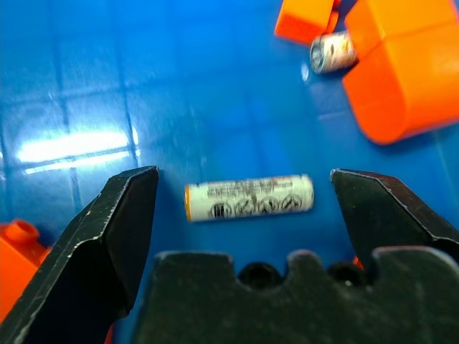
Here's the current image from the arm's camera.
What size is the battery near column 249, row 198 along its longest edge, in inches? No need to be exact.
around 2 in

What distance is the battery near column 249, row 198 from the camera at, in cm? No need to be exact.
around 10 cm

